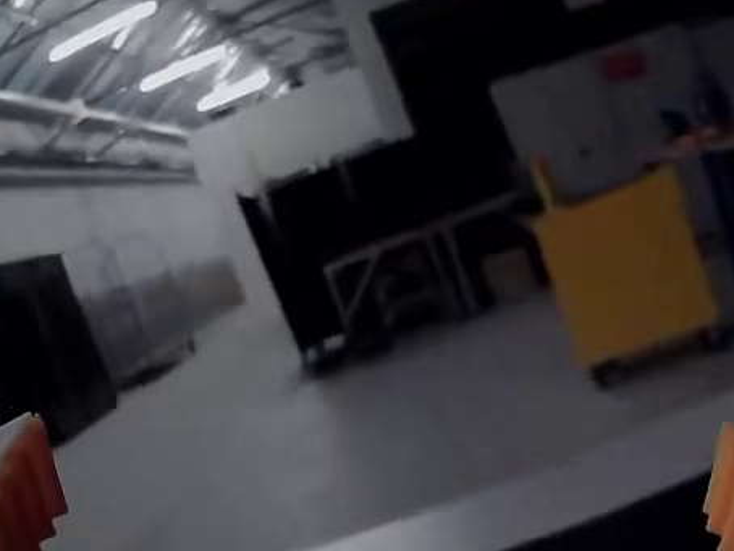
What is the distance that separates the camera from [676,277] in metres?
3.886

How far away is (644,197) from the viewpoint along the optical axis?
3856 millimetres

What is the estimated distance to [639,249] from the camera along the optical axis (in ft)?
12.808

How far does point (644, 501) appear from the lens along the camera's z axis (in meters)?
0.909

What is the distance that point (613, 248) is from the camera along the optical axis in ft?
12.902

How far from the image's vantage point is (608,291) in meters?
3.973

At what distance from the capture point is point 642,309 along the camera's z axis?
3.949 metres
